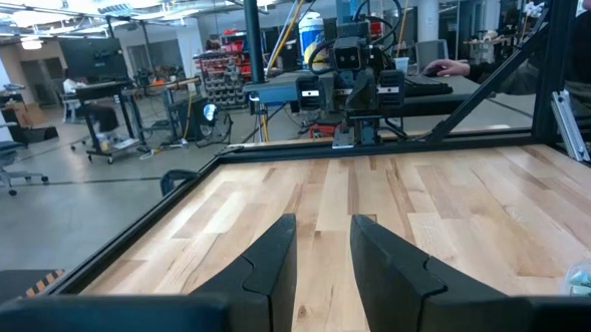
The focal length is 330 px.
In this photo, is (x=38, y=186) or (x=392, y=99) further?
(x=38, y=186)

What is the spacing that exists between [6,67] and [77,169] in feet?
6.21

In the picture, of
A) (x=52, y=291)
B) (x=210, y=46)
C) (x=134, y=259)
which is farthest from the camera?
(x=210, y=46)

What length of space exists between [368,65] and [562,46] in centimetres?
37.3

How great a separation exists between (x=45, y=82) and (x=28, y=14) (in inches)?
30.14

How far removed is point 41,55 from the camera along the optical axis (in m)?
3.90

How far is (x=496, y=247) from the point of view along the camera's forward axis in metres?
0.35

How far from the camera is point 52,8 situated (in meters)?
3.58

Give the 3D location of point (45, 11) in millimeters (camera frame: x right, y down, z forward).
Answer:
(-2791, -1726, 3616)

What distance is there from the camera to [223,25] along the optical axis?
361.9 centimetres

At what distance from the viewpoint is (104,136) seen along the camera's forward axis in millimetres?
3586

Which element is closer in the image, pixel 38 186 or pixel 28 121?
pixel 38 186

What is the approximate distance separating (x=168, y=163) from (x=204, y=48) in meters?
1.52

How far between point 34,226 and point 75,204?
291 mm

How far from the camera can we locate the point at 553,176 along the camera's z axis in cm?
48.5

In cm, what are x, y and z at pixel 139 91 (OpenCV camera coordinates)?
(-175.8, -83.9, 366.6)

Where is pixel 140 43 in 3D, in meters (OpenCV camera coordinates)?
(-1.767, -1.398, 3.709)

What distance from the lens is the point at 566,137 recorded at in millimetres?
569

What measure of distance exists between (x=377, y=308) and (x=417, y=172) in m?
0.49

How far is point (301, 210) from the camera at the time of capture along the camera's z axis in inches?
18.03

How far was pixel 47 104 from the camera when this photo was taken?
4072mm

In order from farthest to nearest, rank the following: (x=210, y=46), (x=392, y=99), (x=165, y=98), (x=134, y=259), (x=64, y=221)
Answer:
(x=210, y=46) → (x=165, y=98) → (x=64, y=221) → (x=392, y=99) → (x=134, y=259)

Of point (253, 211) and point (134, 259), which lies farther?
point (253, 211)
